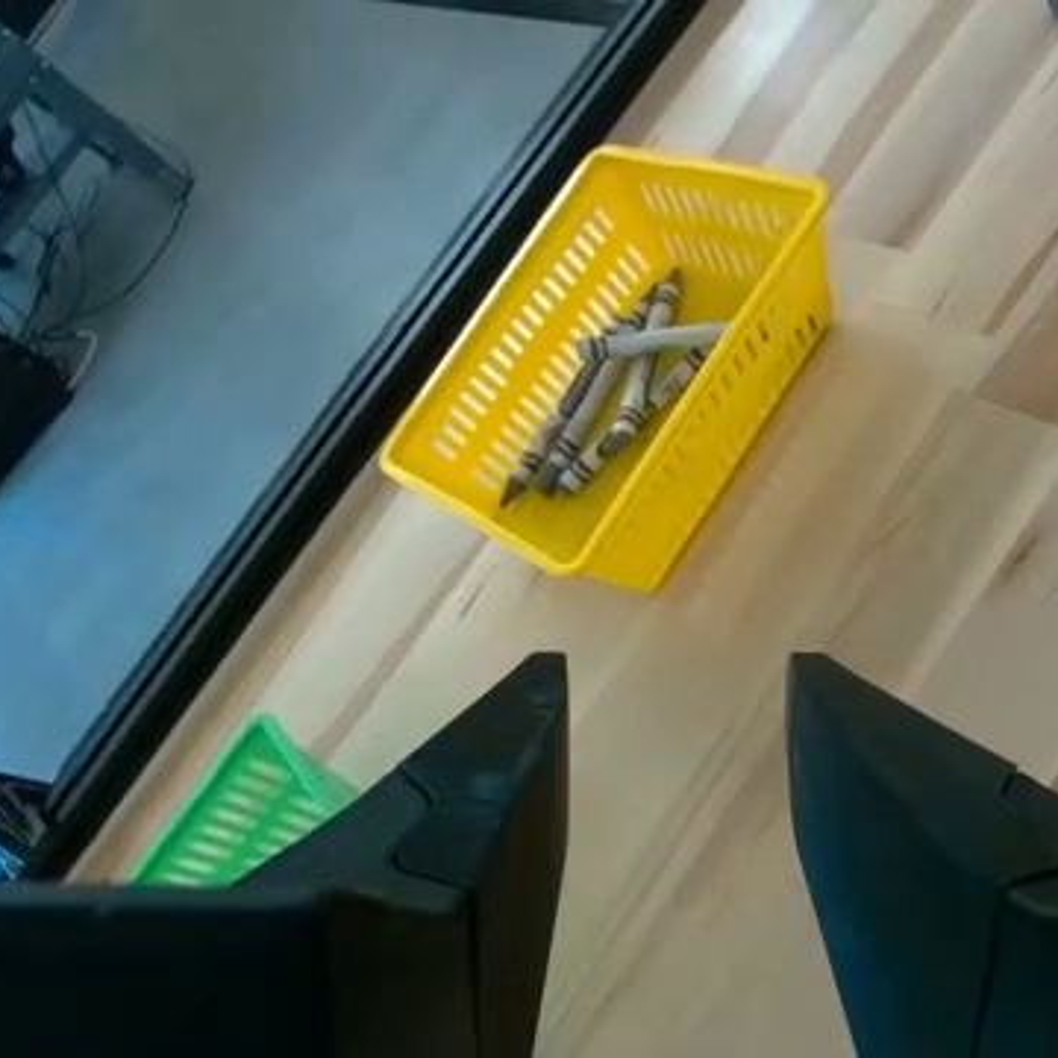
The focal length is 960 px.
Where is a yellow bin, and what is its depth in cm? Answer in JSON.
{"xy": [656, 210], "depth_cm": 37.3}
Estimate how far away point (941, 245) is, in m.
0.340
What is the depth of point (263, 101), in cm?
283.7
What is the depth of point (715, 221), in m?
0.353
